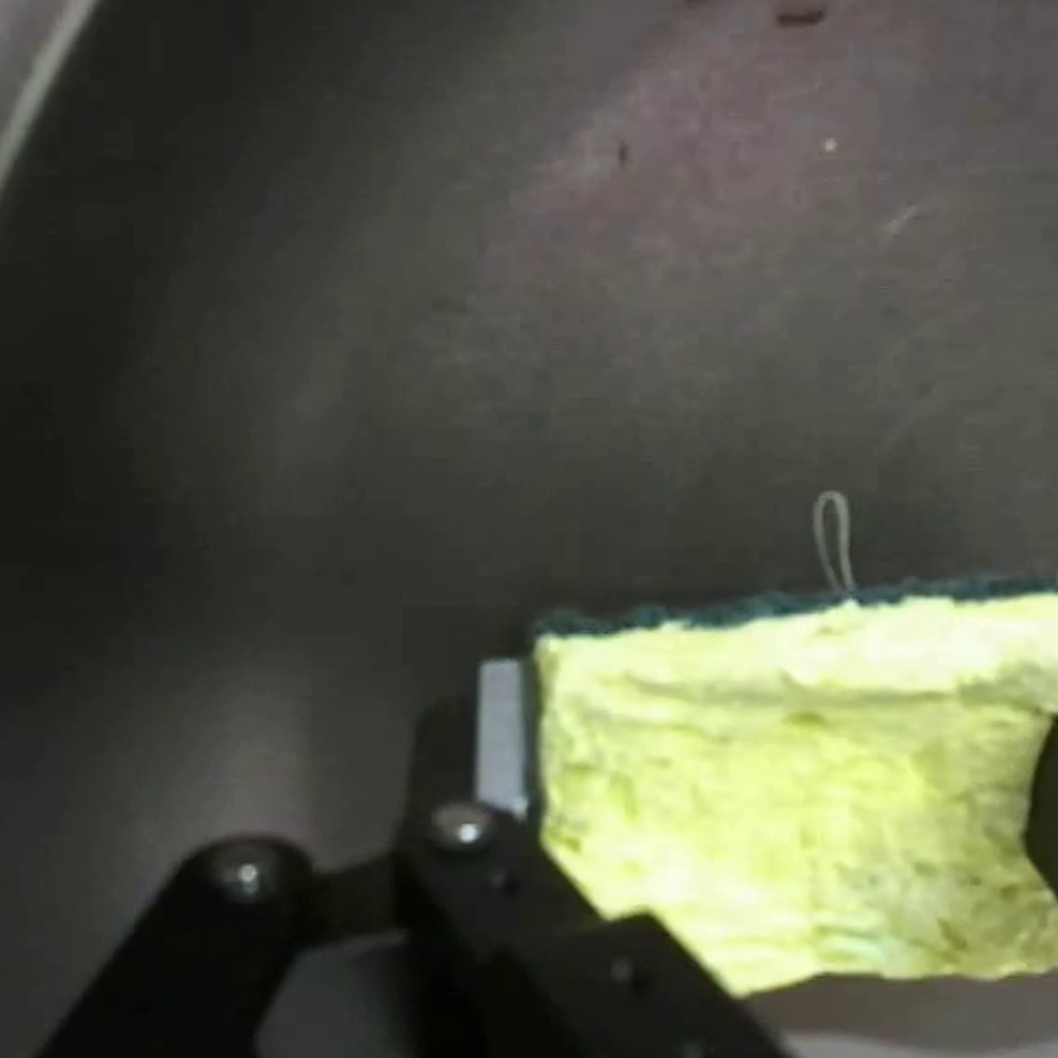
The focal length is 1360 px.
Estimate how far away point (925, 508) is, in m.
0.171
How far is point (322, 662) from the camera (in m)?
0.172
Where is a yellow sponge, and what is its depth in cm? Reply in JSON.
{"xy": [819, 815], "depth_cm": 15.7}
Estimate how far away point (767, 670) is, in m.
0.151
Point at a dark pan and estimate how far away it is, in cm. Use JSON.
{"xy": [224, 443], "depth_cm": 16.2}
